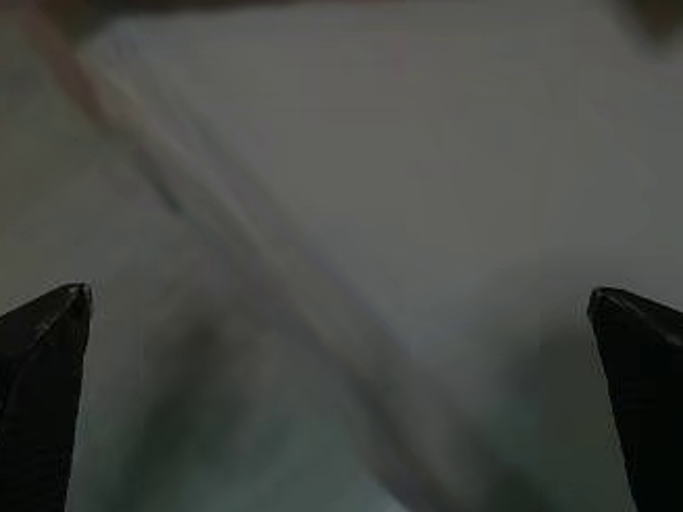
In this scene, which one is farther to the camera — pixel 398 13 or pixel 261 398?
pixel 261 398

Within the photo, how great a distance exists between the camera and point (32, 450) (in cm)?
8.5

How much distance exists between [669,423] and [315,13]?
27.3cm

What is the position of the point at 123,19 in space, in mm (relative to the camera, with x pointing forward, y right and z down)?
(358, -95, -103)

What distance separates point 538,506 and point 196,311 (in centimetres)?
55.5

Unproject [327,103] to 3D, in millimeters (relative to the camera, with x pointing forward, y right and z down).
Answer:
(326, -5, -59)

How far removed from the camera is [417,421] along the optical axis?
0.30 meters

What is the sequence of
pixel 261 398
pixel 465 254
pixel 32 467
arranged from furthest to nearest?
1. pixel 261 398
2. pixel 465 254
3. pixel 32 467

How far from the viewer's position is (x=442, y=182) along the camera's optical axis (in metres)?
0.31

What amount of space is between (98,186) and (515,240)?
2.031ft

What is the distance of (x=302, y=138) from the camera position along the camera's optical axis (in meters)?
0.32

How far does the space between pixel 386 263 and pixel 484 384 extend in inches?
2.10

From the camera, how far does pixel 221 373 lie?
2.555 ft

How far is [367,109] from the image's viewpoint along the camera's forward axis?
32.3cm

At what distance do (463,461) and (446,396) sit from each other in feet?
0.07

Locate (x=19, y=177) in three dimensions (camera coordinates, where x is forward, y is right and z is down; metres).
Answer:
(0.850, -0.332, -0.081)

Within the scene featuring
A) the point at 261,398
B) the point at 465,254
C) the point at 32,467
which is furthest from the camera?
the point at 261,398

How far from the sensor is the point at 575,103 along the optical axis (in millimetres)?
312

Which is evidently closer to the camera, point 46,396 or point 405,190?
point 46,396

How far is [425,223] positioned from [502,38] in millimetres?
80

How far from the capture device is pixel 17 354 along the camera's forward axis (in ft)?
0.28

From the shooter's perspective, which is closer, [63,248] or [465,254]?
[465,254]

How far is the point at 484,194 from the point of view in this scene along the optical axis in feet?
1.00
